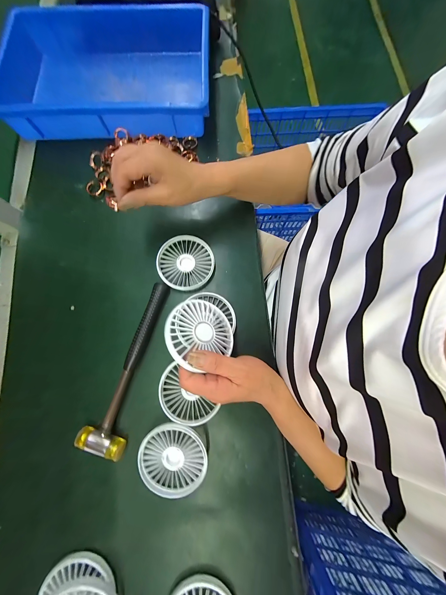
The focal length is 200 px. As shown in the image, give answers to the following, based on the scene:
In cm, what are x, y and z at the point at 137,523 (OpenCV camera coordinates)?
(-11.0, 29.2, 26.0)

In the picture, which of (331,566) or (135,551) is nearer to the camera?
(135,551)

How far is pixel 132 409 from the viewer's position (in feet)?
0.992

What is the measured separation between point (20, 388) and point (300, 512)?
3.492ft

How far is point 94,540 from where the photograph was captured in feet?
0.856

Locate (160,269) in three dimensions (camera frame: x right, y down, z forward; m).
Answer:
(-0.099, -0.044, 0.319)

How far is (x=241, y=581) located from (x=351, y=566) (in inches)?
28.37

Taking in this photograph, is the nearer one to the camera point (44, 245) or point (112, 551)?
point (112, 551)

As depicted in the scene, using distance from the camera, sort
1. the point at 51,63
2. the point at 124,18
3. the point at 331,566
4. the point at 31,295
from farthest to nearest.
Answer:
the point at 331,566 > the point at 51,63 > the point at 124,18 > the point at 31,295

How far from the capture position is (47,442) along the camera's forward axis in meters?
0.284

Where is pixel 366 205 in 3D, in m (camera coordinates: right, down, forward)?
(0.134, -0.085, 0.188)

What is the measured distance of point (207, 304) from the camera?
10.54 inches

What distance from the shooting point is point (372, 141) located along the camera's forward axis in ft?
0.681

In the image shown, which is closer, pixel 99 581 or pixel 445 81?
pixel 445 81

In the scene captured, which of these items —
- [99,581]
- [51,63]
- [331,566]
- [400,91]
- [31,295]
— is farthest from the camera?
[400,91]

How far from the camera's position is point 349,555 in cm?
65.9

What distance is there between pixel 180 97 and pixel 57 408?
598 millimetres

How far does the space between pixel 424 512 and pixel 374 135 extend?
1.067ft

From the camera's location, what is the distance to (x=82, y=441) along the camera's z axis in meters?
0.266

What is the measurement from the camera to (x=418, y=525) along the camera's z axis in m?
0.145

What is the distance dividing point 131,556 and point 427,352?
1.324 feet

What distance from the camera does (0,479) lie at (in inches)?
10.69

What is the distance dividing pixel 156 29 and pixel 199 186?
0.405m
